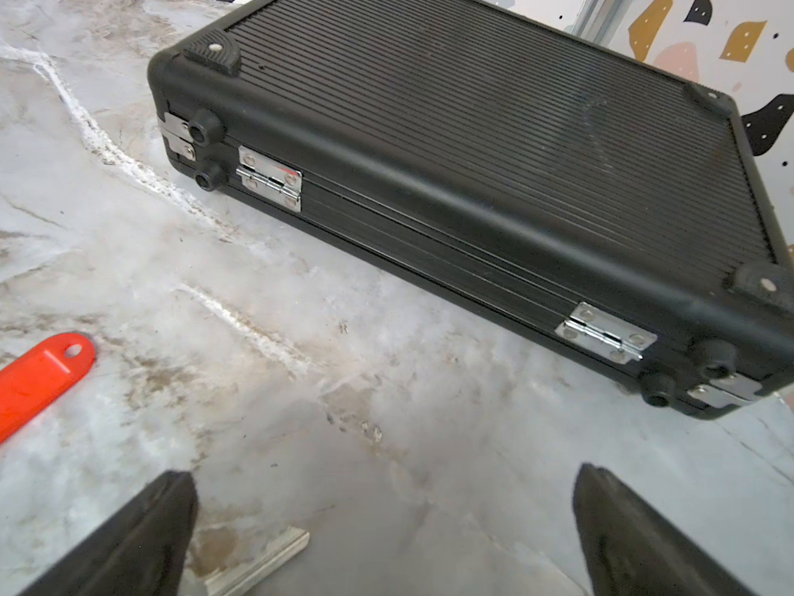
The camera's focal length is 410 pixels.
What planar move lines the claw up with the black ribbed case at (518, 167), no forward motion?
Options: left: 56 mm, up: 42 mm | right: 56 mm, down: 42 mm | left: 56 mm, down: 42 mm | right: 56 mm, up: 42 mm
right: 56 mm, up: 42 mm
Does the TCP fall short of the red tag after 30 mm along its heading?
Options: No | Yes
Yes
how far forward must the claw go to be level with the black ribbed case
Options: 165 mm | 115 mm
115 mm
left or right of the gripper, the red tag?
Options: left | right
left
